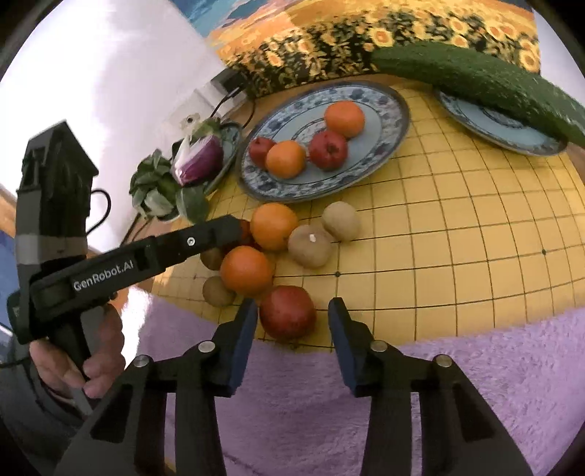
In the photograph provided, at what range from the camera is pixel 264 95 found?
1.164 feet

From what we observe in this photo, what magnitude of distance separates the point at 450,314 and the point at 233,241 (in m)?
0.148

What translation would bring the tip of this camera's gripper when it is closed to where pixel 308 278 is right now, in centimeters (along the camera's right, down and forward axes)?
(0.9, -1.5, 1.8)

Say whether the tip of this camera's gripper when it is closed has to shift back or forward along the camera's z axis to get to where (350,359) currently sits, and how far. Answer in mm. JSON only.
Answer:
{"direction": "back", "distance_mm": 55}

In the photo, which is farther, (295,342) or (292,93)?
(292,93)

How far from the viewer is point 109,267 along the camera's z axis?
73 millimetres

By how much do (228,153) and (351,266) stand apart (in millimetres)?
232

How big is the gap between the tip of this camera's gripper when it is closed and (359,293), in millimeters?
39

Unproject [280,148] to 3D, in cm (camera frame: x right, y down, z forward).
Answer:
(-1.0, -7.8, 17.1)

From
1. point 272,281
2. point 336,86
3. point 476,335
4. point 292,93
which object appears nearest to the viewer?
point 476,335

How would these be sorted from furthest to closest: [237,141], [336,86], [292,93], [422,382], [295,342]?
[292,93] > [237,141] > [336,86] > [295,342] > [422,382]

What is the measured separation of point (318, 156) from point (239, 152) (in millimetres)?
115

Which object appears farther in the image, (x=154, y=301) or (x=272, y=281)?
(x=154, y=301)

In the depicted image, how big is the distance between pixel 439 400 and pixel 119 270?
133 millimetres

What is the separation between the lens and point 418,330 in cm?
10.0

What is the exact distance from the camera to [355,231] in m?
0.133

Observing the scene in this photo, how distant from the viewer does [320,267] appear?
146mm

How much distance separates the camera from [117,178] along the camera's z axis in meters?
0.340

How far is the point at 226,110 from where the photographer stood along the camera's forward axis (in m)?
0.377

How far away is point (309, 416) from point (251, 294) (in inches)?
3.41

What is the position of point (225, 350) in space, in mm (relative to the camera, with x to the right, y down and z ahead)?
(-26, 40, 77)

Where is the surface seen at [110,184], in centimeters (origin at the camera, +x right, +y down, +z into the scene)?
(-37.5, -12.4, 33.5)

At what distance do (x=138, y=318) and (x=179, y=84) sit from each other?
402 millimetres

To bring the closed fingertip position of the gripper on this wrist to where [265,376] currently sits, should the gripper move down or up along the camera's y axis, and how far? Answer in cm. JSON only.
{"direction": "down", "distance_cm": 4.3}

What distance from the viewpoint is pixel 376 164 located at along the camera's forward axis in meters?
0.138

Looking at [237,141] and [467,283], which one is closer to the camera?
[467,283]

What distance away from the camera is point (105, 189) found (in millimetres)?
333
